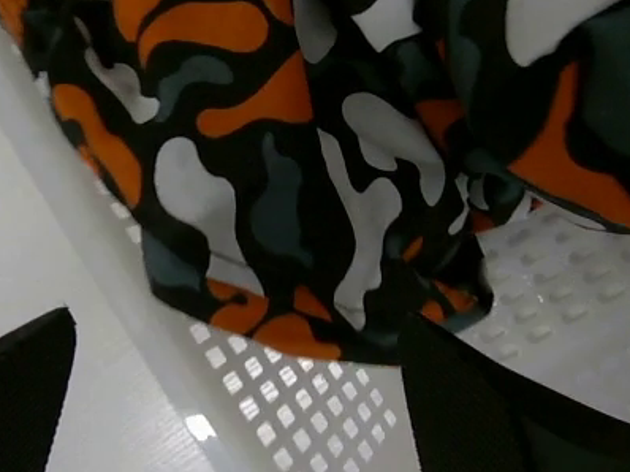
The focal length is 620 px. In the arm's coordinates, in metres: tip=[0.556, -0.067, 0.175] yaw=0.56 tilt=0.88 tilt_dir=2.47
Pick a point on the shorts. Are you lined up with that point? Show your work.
Shorts: at (277, 106)
Spot straight below the gripper: (264, 311)
Error right in the picture ~ 0.005 m
Error up in the picture ~ 0.053 m
Picture right, in the arm's axes = (cos(yaw), sin(yaw)) = (cos(0.56), sin(0.56)) = (0.847, 0.531)
Picture up, in the arm's axes = (-sin(yaw), cos(yaw)) = (-0.531, 0.847)
Move = error right * picture right + error up * picture up = 0.005 * (0.847, 0.531) + 0.053 * (-0.531, 0.847) = (-0.024, 0.048) m
New position = tip + move = (0.556, -0.067) + (-0.024, 0.048) = (0.532, -0.019) m
Distance to move = sqrt((-0.024)**2 + 0.048**2) = 0.054 m
Lined up (within 0.02 m)? 0.054 >= 0.02, so no
